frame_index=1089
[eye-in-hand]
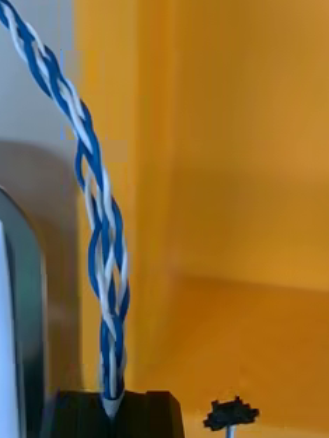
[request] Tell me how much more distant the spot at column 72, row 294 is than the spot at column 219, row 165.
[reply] 4.6 centimetres
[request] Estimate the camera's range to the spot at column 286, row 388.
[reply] 20.4 centimetres
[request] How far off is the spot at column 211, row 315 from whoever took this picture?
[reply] 23.1 centimetres
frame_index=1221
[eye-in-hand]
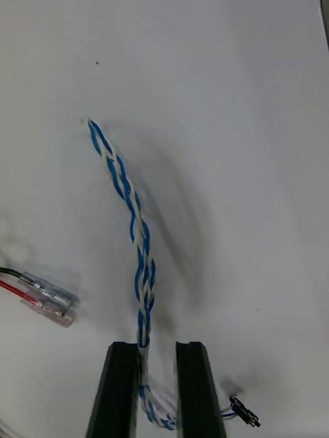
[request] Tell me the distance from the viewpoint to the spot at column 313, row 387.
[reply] 12.7 centimetres
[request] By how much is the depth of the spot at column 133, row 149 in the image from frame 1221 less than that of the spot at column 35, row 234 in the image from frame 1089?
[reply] 11.6 centimetres
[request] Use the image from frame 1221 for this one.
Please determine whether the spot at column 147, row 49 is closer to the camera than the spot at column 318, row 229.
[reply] Yes
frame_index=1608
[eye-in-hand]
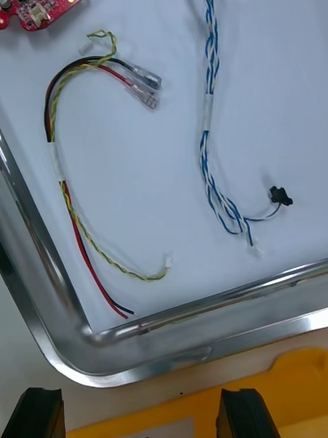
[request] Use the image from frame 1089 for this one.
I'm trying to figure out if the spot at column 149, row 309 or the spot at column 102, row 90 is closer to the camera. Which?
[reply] The spot at column 102, row 90
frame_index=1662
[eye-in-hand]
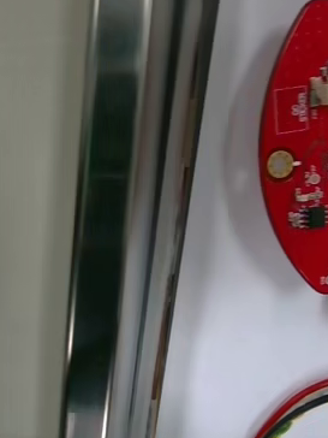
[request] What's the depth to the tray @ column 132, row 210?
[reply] 9.4 centimetres
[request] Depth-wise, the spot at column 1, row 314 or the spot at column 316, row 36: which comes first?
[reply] The spot at column 316, row 36
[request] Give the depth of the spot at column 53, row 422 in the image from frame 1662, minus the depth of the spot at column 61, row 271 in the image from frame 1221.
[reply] 3.5 centimetres
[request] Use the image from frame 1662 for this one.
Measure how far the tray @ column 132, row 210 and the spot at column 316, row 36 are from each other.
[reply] 5.3 centimetres
